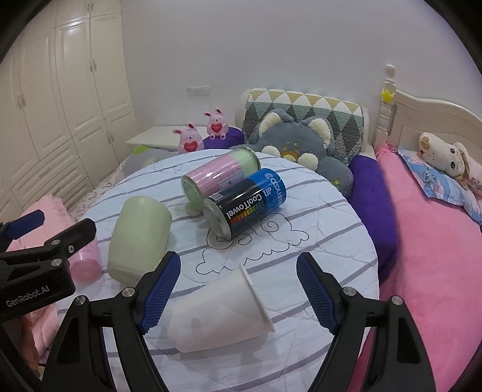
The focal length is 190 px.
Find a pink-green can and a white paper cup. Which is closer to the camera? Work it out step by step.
Pink-green can: at (235, 165), depth ≈ 30.0 cm
White paper cup: at (223, 313), depth ≈ 12.6 cm
Comparison: 12.6 < 30.0
Closer to the camera: white paper cup
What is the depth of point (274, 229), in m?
0.26
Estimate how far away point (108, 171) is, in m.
1.60
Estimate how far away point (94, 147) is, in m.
1.36
